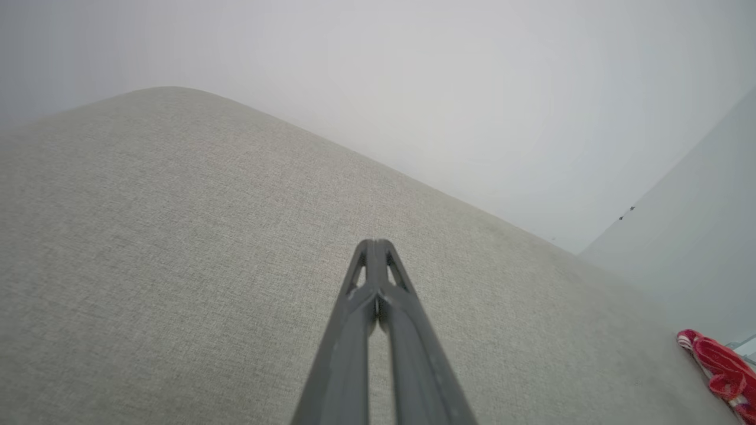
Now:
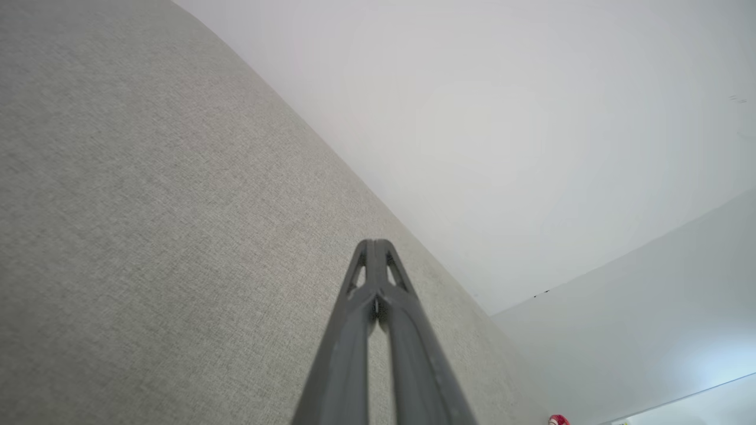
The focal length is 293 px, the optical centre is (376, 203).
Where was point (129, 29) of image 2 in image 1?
[160, 121]
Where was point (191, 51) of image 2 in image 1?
[211, 118]
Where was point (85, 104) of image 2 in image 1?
[150, 185]
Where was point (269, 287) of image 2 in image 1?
[333, 276]
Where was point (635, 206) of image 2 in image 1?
[691, 83]
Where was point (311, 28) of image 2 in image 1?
[299, 57]
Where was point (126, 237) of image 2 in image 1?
[211, 268]
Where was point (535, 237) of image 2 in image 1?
[593, 158]
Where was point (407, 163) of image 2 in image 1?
[432, 138]
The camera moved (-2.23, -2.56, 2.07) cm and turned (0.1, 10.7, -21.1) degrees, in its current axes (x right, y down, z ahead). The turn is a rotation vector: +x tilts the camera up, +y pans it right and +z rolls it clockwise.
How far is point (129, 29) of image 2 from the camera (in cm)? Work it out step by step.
In image 1: (160, 121)
Lens distortion: too large to triangulate
Depth ~ 27.9 cm
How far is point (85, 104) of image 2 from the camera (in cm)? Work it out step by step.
In image 1: (150, 185)
Lens distortion: too large to triangulate
Depth ~ 19.3 cm
